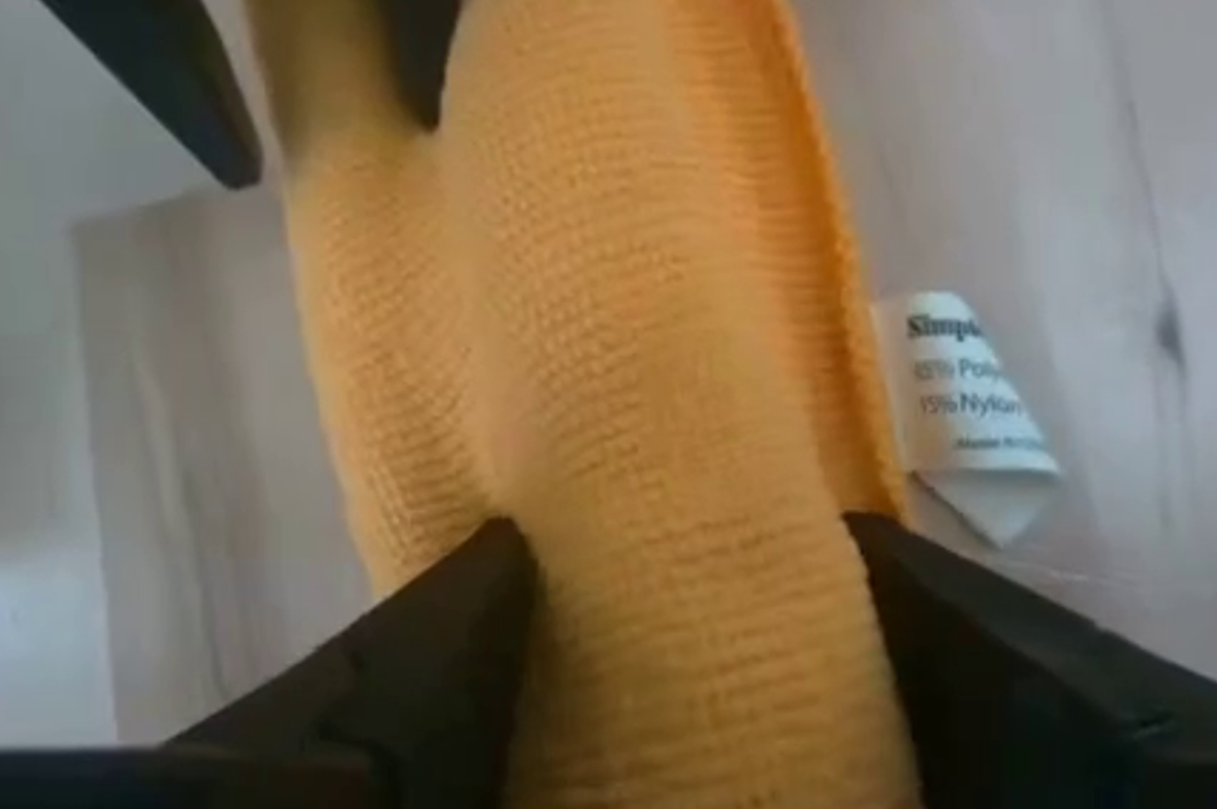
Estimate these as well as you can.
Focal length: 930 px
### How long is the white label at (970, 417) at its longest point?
3.0 centimeters.

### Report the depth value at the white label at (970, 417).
10.4 centimeters.

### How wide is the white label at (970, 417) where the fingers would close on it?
1.4 centimeters.

